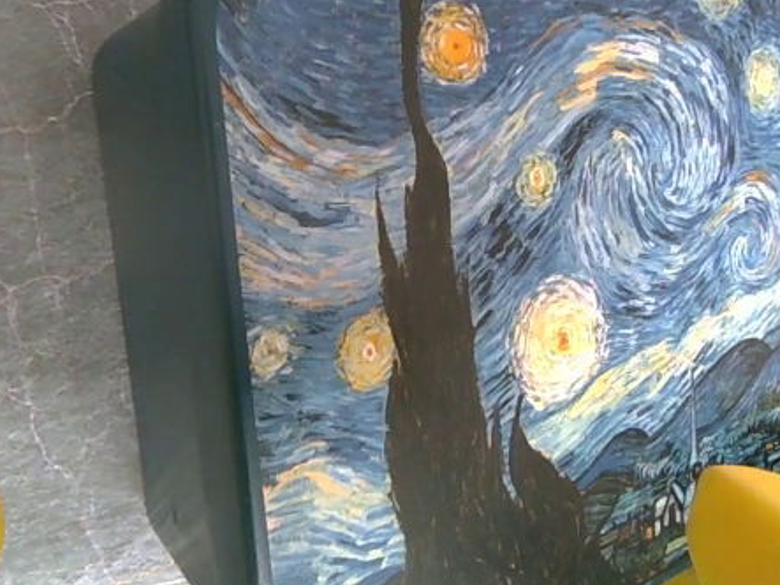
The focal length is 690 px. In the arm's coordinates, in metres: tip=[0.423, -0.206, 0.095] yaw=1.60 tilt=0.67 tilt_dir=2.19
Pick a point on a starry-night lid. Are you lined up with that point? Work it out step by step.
Starry-night lid: pixel (518, 256)
Where the gripper would land if lowered vertically: (321, 482)
Gap right in the picture ~ 0.037 m
Gap up in the picture ~ 0.029 m
Picture right, in the arm's axes = (cos(yaw), sin(yaw)) = (cos(1.60), sin(1.60)) = (-0.029, 1.000)
Picture up, in the arm's axes = (-sin(yaw), cos(yaw)) = (-1.000, -0.029)
Move = gap right * picture right + gap up * picture up = 0.037 * (-0.029, 1.000) + 0.029 * (-1.000, -0.029) = (-0.030, 0.036) m
New position = tip + move = (0.423, -0.206) + (-0.030, 0.036) = (0.393, -0.170) m
Distance to move = sqrt((-0.030)**2 + 0.036**2) = 0.047 m
Lined up (within 0.02 m)? 0.047 >= 0.02, so no
